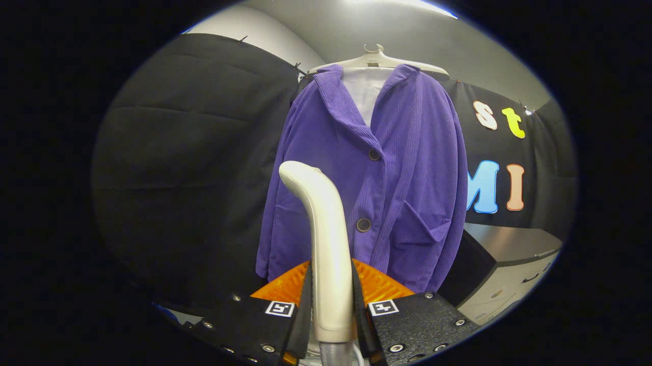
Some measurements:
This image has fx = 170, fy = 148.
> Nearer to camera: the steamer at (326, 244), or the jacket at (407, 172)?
the steamer
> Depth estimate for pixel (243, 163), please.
762 mm.
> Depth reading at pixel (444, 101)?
The camera is 221 mm from pixel (444, 101).
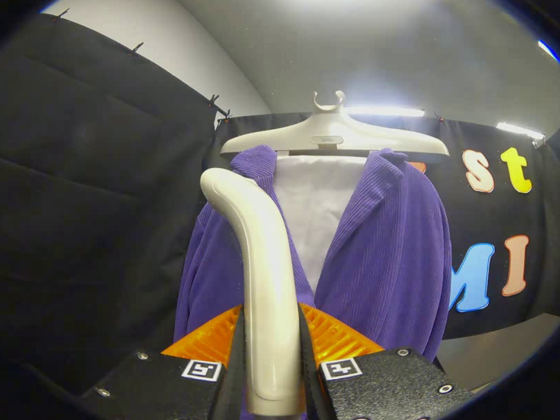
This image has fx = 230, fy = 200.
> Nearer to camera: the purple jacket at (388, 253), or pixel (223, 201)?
pixel (223, 201)
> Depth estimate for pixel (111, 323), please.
549 mm.
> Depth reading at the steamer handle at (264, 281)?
The camera is 119 mm from the steamer handle at (264, 281).
